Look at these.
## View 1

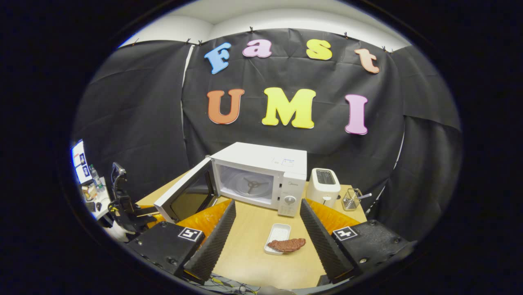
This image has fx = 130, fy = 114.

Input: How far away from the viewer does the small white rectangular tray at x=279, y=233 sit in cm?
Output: The estimated depth of the small white rectangular tray at x=279, y=233 from the camera is 40.1cm.
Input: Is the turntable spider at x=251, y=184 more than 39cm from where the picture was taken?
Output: Yes.
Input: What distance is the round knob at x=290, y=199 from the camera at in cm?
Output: The depth of the round knob at x=290, y=199 is 45.4cm.
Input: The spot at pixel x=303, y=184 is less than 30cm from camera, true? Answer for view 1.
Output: No.
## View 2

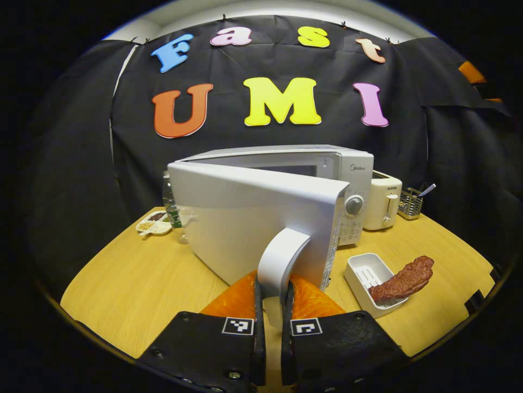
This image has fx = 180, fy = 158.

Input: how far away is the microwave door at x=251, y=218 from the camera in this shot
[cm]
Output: From where the picture was taken, the microwave door at x=251, y=218 is about 14.9cm away.
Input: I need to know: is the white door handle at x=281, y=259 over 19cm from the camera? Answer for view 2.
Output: No.
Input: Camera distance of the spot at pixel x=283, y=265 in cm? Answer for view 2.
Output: In camera coordinates, the spot at pixel x=283, y=265 has a depth of 10.1cm.
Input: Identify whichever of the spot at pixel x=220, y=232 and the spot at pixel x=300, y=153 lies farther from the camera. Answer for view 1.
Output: Of the spot at pixel x=220, y=232 and the spot at pixel x=300, y=153, the one sitting further away is the spot at pixel x=300, y=153.
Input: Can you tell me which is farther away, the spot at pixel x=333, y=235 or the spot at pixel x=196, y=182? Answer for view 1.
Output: Comparing the spot at pixel x=196, y=182 and the spot at pixel x=333, y=235, the more distant object is the spot at pixel x=196, y=182.
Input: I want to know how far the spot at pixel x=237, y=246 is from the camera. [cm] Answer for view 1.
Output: Looking through the camera, the spot at pixel x=237, y=246 is about 33.9cm away.
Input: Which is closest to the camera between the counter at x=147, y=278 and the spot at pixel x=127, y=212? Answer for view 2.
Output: Measured from the camera, the closer of the counter at x=147, y=278 and the spot at pixel x=127, y=212 is the counter at x=147, y=278.
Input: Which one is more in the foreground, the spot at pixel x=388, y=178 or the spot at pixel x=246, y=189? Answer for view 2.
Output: Of the spot at pixel x=388, y=178 and the spot at pixel x=246, y=189, the camera is closer to the spot at pixel x=246, y=189.
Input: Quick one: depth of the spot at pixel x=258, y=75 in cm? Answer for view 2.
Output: The spot at pixel x=258, y=75 is at a depth of 60.6cm.
